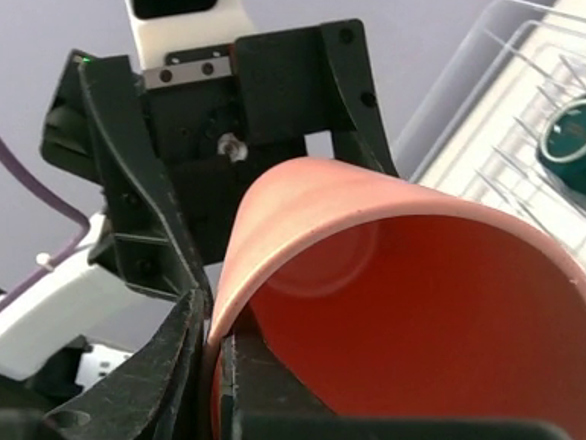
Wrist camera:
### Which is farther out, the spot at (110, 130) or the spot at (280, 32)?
The spot at (280, 32).

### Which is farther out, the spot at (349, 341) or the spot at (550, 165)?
The spot at (550, 165).

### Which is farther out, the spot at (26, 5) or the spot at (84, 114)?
The spot at (26, 5).

